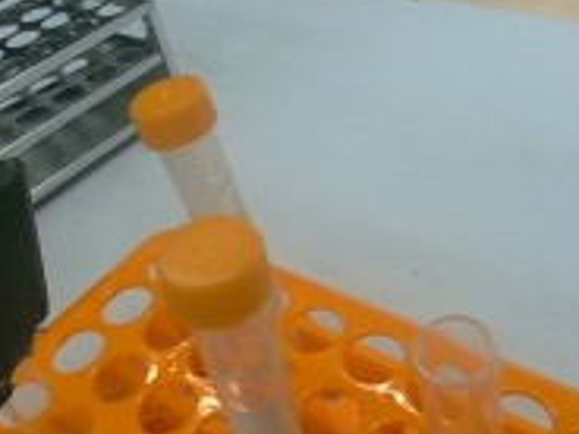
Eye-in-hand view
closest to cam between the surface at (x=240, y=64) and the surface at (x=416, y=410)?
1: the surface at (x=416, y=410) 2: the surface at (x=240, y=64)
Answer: 1
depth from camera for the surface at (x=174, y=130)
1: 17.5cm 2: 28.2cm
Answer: 1
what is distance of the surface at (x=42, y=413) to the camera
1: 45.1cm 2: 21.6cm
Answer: 2
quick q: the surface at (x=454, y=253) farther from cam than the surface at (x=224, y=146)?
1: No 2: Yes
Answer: 1
